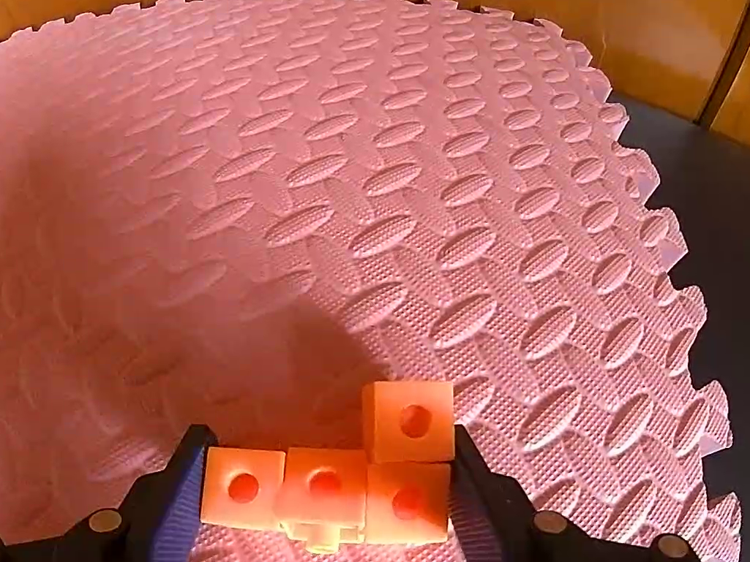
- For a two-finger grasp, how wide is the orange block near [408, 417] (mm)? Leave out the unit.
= 22
